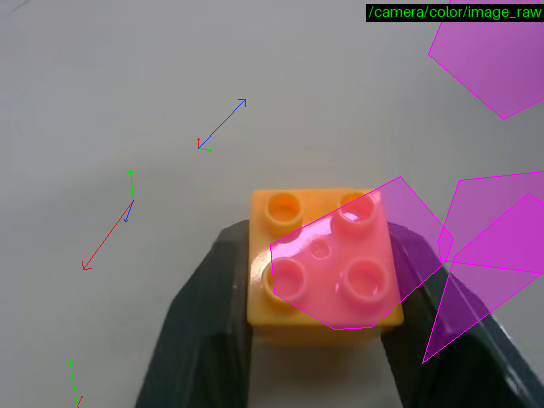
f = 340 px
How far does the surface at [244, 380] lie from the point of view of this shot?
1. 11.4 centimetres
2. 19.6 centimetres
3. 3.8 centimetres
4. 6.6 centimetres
4

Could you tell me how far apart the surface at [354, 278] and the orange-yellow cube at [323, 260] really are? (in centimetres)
0.8 centimetres.

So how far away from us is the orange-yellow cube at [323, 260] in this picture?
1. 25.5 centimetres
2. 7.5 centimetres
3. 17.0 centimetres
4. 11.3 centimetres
2

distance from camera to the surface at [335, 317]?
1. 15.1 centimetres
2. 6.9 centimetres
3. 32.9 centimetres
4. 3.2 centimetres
2

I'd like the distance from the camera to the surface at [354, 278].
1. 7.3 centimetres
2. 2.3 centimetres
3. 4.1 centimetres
1

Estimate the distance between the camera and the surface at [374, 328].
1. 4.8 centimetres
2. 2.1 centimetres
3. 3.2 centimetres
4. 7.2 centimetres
4

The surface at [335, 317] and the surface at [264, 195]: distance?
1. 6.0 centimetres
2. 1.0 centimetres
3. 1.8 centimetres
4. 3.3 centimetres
4

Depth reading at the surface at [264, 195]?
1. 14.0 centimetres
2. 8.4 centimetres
2

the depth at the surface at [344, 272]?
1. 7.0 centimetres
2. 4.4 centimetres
1

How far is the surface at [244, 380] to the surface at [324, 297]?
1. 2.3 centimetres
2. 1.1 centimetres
1

